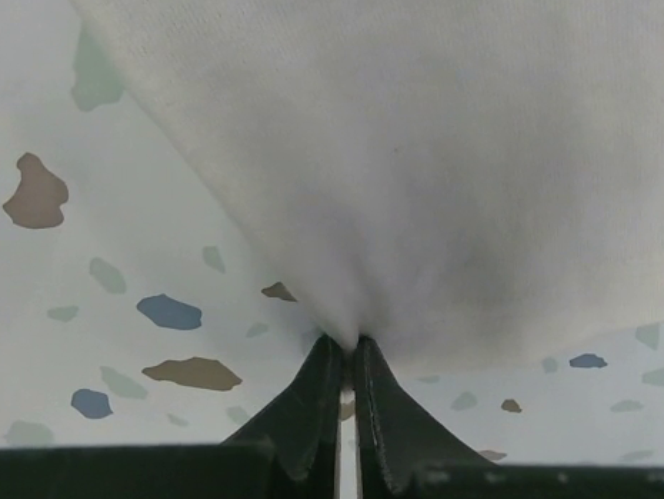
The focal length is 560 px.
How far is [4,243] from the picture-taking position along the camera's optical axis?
0.13 m

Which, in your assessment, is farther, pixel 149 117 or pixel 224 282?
pixel 224 282

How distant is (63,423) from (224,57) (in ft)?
0.44

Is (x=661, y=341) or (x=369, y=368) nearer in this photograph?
(x=369, y=368)

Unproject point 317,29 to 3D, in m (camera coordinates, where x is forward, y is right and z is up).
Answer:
(0.095, -0.002, 0.036)

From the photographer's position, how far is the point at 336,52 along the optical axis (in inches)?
3.85

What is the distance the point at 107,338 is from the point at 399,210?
84 millimetres

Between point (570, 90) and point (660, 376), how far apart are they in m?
0.10

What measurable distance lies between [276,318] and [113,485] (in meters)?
0.11

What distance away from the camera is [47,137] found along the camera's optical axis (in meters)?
0.11

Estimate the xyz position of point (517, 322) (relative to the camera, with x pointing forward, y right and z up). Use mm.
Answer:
(141, 47, -19)

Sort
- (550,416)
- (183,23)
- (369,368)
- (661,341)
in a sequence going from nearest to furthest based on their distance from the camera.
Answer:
(183,23), (369,368), (661,341), (550,416)

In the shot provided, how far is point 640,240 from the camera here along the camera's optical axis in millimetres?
124

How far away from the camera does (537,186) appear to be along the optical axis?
0.378 ft

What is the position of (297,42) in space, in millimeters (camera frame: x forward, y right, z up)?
(97, -6, 35)

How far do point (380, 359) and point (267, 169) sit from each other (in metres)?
0.05

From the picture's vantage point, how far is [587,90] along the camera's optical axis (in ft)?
0.33

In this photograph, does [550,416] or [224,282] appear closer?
[224,282]

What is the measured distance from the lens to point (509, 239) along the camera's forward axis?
0.408 ft

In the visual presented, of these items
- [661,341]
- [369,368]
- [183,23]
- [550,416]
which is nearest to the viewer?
[183,23]

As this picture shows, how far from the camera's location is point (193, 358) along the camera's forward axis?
15.3cm

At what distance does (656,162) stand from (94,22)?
0.11 metres

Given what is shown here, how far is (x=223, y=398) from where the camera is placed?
16.5 cm
